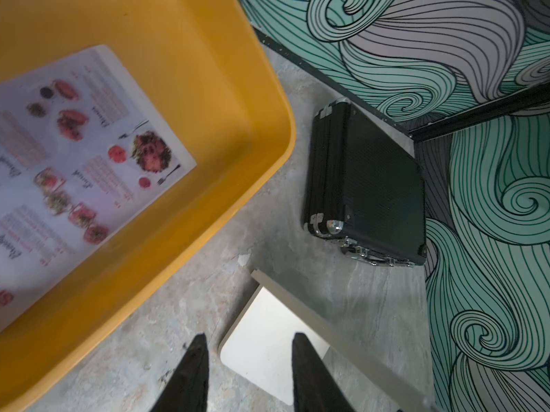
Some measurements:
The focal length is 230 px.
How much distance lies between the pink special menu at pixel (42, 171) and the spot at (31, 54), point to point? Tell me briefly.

About 9.7 cm, straight-line.

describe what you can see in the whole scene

a yellow bin with a printed sheet showing food pictures sits on a grey, stone-look surface. next to it are a black case with metal corners and a white board-like object, with a teal and grey swirl-patterned surface along the edge. two dark gripper fingers poke in from the bottom.

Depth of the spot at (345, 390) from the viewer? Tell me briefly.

39.2 cm or so.

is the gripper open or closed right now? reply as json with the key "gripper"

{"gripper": "open"}

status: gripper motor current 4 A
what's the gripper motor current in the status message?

4 A

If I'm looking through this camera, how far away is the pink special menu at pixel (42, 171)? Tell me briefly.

Around 17.6 cm.

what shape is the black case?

boxy and rectangular

